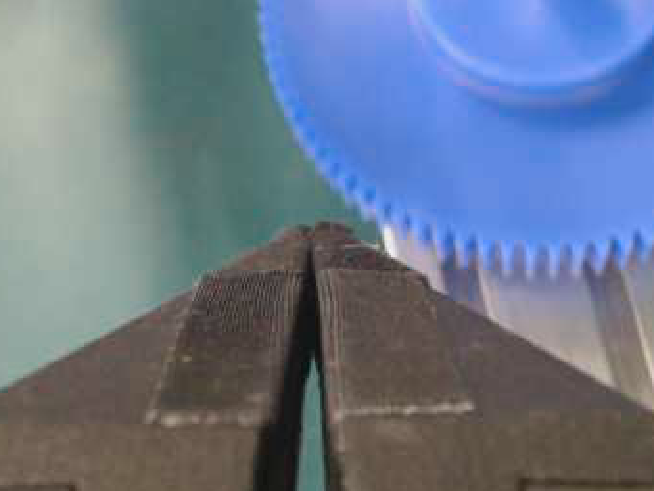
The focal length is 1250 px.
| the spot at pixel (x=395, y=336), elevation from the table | 18.9 centimetres |
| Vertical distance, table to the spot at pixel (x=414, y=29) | 5.3 centimetres |
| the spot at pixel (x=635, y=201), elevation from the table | 5.0 centimetres |
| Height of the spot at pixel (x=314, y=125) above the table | 5.2 centimetres |
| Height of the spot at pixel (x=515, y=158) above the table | 5.1 centimetres |
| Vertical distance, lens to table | 28.4 centimetres |
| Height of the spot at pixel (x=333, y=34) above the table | 5.3 centimetres |
